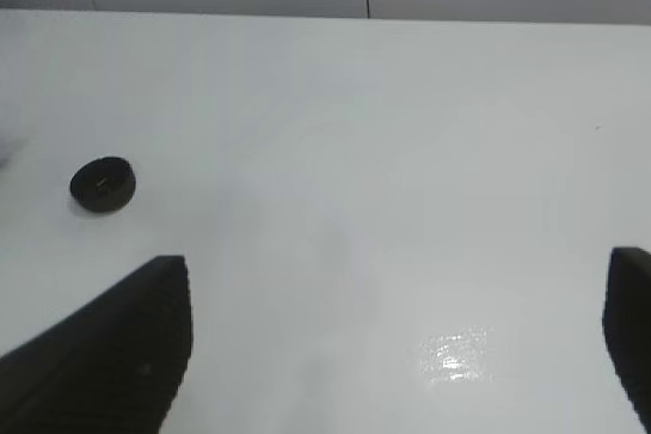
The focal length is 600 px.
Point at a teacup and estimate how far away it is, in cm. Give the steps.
Pixel: (103, 184)
Endpoints: (102, 158), (102, 213)
Apparent span = 213 - 158 = 55 px
Actual span ≈ 5.2 cm
Distance from the camera = focal length · actual span / apparent span = 600 · 5.2 / 55 = 56.7 cm
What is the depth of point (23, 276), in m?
0.488
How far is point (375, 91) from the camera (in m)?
0.641
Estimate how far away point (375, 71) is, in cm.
66.4
